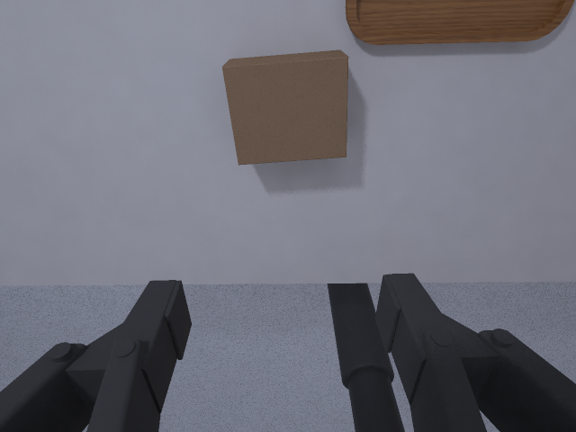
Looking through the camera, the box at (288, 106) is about 296mm away.
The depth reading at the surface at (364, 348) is 574mm.
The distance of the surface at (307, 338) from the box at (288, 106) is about 1378mm.
